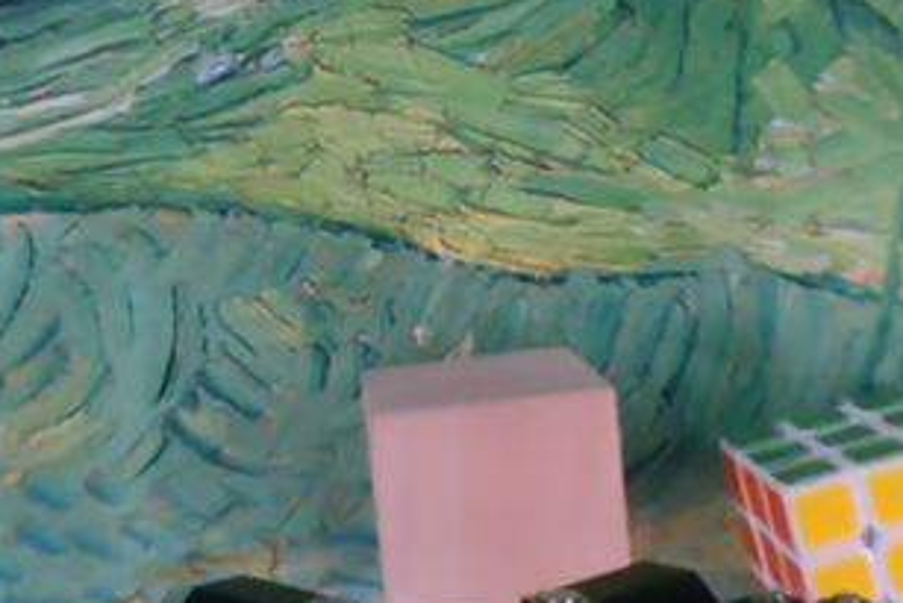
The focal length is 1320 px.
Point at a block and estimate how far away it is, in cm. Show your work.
Position in the image: (495, 445)
Edges: (373, 500), (622, 472)
Span in the image = √((622 - 373)² + (500 - 472)²) = 251 px
True span ≈ 6.0 cm
Depth = focal length × true span / span in the image = 1320 × 6.0 / 251 = 31.6 cm
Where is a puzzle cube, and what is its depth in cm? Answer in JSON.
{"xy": [869, 489], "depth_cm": 32.6}
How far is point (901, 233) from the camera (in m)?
0.38
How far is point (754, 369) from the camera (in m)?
0.38
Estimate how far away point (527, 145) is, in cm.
36.5
